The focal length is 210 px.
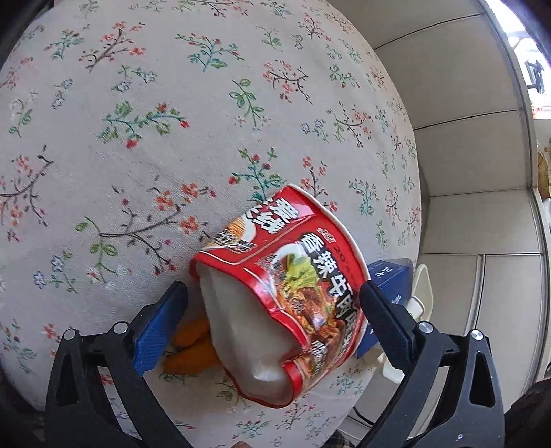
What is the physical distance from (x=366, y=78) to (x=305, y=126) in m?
0.17

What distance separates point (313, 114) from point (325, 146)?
32 mm

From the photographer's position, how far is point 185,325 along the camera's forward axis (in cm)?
10.7

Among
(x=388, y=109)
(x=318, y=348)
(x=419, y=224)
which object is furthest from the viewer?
(x=419, y=224)

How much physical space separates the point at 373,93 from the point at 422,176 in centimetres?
93.6

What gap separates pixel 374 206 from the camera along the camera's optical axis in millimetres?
223

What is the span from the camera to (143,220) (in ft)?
0.33

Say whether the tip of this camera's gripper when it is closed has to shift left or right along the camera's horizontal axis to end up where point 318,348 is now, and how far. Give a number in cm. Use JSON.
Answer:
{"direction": "right", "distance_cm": 1.9}

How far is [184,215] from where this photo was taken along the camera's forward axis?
0.11 metres

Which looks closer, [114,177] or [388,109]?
[114,177]

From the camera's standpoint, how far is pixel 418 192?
33.0 centimetres

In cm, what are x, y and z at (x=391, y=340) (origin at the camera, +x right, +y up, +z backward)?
(4.9, -4.9, -7.1)

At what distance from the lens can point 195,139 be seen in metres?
0.12

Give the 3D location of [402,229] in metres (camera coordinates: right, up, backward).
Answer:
(0.186, -0.006, -0.272)

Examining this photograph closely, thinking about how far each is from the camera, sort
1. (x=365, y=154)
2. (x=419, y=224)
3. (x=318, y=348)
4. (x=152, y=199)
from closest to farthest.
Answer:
(x=318, y=348) → (x=152, y=199) → (x=365, y=154) → (x=419, y=224)

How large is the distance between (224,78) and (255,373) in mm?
181

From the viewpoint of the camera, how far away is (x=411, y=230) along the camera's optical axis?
0.984ft

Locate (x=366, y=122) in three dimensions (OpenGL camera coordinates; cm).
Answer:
(11.3, 12.7, -22.3)

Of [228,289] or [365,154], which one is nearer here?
[228,289]

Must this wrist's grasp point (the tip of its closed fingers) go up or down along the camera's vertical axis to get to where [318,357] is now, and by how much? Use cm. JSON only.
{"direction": "down", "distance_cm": 2.4}

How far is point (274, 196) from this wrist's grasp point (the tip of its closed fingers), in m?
0.05

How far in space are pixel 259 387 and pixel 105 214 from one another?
0.12m

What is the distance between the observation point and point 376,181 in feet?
0.75

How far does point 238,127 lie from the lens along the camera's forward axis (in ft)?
0.44

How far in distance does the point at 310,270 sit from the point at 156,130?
11.7cm

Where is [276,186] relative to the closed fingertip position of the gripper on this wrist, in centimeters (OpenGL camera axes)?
(0.1, 6.2, -1.9)

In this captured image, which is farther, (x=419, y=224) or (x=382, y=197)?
(x=419, y=224)
